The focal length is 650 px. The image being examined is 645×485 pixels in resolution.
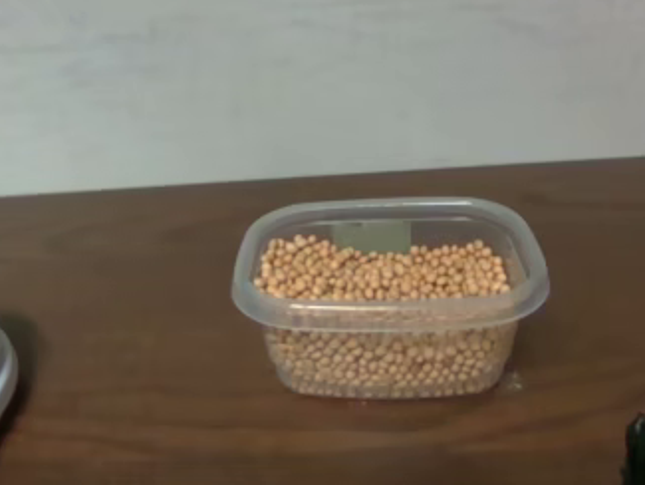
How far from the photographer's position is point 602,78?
0.585 m

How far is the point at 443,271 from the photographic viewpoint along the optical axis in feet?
1.211

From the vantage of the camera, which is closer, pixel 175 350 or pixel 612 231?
pixel 175 350

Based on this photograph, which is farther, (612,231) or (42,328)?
(612,231)

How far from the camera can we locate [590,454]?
311mm

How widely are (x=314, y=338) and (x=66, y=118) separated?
398mm

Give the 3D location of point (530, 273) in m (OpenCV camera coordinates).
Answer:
(0.099, 0.015, 0.315)

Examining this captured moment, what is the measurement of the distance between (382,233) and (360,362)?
95 millimetres

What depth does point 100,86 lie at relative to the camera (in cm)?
58.2

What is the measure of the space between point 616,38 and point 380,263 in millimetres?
343

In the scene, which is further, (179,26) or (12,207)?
(12,207)

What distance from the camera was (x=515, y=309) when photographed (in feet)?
0.989

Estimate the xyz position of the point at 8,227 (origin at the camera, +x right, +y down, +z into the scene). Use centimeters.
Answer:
(-28.7, -1.4, 57.4)

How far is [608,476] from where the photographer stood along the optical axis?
0.299m

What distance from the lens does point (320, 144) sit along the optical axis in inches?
24.03

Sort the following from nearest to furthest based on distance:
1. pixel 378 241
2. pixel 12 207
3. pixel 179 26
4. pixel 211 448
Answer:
pixel 211 448, pixel 378 241, pixel 179 26, pixel 12 207

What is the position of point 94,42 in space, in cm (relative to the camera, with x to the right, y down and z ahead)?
(-20.2, -17.6, 56.4)

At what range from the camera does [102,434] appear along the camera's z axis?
0.338m

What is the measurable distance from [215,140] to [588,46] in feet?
1.110

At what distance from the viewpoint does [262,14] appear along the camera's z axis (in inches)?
21.86

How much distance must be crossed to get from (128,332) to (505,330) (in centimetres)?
24.2

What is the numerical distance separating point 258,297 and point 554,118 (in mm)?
398

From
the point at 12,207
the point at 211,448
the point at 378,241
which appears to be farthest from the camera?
the point at 12,207
